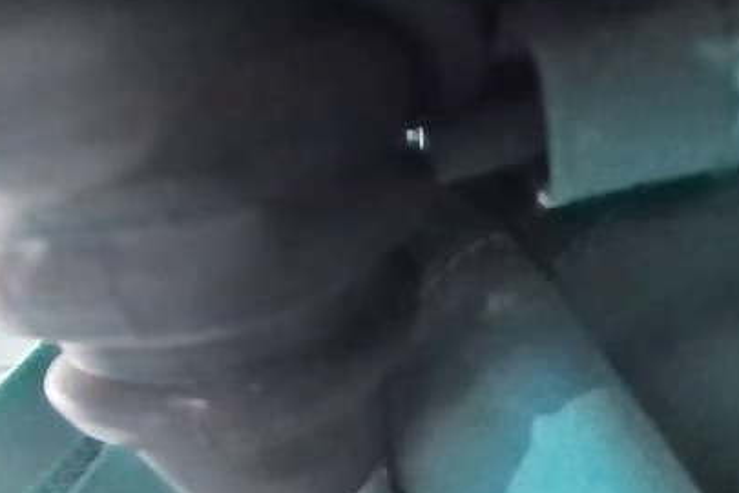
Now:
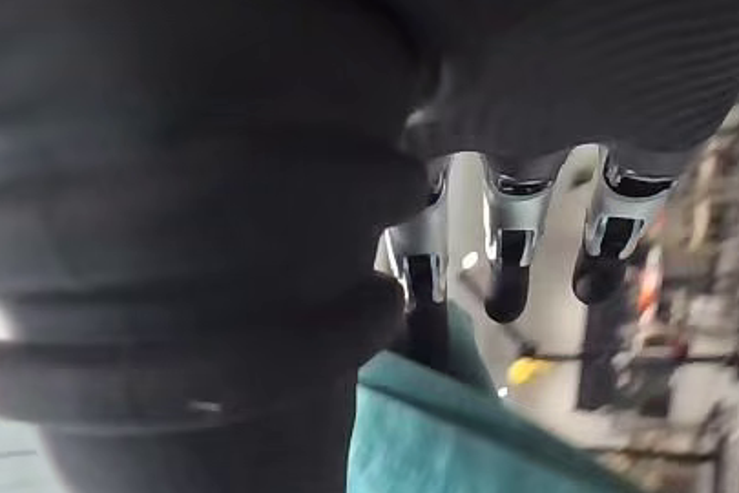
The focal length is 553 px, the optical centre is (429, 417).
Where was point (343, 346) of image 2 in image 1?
on the gripper
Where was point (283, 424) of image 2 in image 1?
on the gripper
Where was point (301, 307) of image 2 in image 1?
on the gripper
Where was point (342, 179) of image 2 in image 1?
on the gripper
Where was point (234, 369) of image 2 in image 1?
on the gripper
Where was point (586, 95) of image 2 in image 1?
on the gripper
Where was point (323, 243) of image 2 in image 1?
on the gripper
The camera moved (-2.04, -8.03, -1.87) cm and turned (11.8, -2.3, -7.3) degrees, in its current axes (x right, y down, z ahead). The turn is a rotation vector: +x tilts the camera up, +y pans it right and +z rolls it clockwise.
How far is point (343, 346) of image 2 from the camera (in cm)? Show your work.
Match in image 1: it moves with the camera, so can't triangulate
Depth ~ 7.2 cm
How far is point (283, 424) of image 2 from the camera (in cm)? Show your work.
Match in image 1: it moves with the camera, so can't triangulate
Depth ~ 7.6 cm
